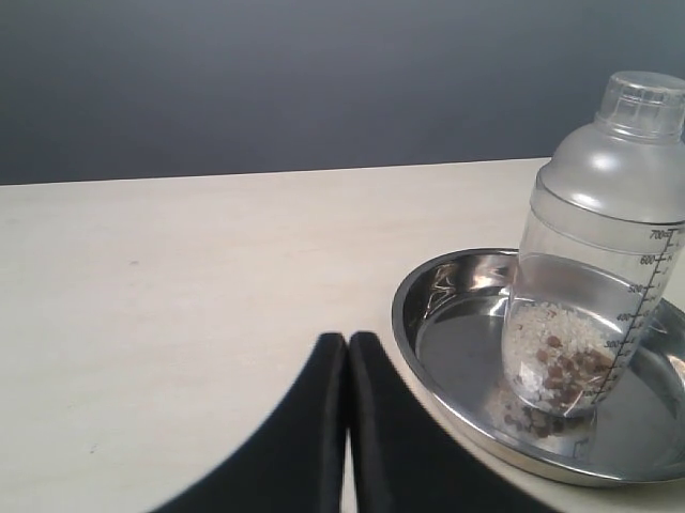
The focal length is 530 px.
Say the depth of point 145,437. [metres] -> 0.333 metres
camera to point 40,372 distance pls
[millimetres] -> 378 millimetres
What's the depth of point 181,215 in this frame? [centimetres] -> 60.2 centimetres
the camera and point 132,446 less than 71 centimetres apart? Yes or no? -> Yes
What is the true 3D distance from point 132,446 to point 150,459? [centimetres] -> 1.6 centimetres
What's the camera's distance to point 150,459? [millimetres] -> 320 millimetres
